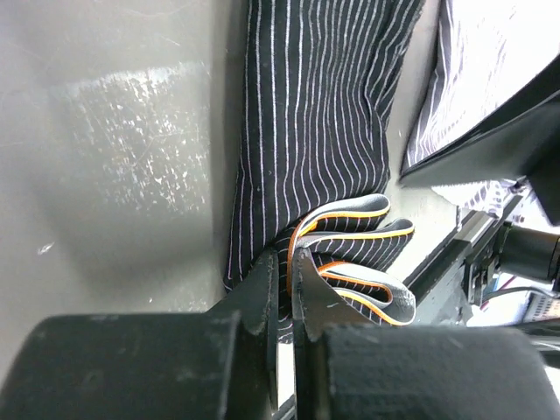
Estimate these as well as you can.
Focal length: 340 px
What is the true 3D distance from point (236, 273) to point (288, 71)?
8.6 centimeters
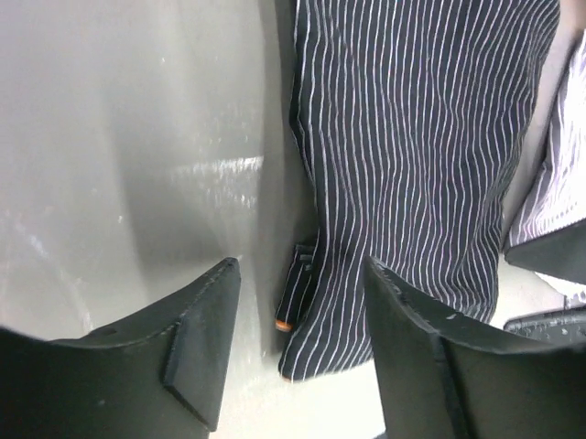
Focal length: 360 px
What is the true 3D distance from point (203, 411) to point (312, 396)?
11.4 centimeters
